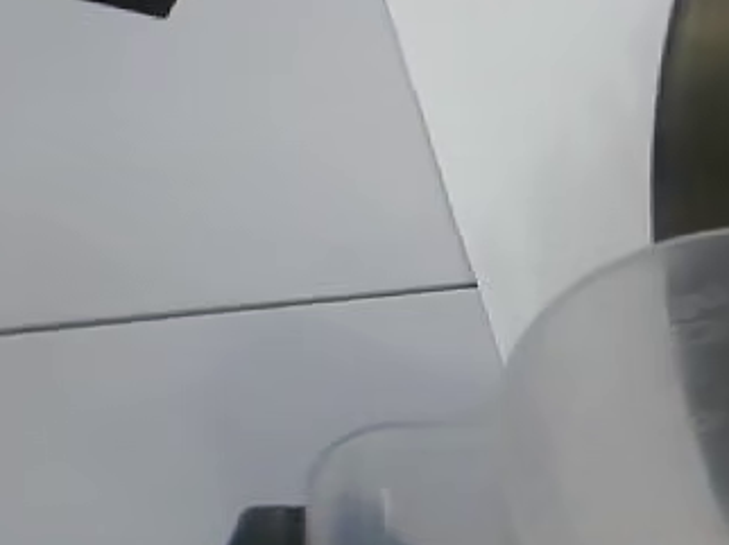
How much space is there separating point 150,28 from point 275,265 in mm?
122

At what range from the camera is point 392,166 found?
518 millimetres

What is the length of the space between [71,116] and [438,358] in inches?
6.98

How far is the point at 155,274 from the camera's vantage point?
0.450 m

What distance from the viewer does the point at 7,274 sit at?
42.7 centimetres

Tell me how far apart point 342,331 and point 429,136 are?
0.114 meters

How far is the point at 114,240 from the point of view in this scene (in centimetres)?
45.0

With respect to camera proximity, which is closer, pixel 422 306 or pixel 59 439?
pixel 59 439

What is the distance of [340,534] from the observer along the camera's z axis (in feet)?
0.360

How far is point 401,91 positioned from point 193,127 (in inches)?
4.13

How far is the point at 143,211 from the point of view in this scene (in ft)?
1.512

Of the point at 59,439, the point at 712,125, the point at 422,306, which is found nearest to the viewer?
the point at 712,125

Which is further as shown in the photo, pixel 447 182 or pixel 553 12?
pixel 447 182

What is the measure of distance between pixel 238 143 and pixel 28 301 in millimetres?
118

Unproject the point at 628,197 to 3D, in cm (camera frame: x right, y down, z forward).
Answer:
(8.9, -2.5, 40.2)

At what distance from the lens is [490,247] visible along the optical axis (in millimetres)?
493

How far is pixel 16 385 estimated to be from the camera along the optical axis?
404mm

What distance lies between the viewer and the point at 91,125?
0.471m

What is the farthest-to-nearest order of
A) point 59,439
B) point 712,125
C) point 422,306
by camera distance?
point 422,306, point 59,439, point 712,125

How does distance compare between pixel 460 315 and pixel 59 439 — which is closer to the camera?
pixel 59 439

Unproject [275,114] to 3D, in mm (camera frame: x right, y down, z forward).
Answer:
(-39, -68, 508)

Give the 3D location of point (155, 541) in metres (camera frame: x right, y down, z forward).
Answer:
(-0.071, 0.092, 0.393)

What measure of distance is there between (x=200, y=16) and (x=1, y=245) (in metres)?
0.148
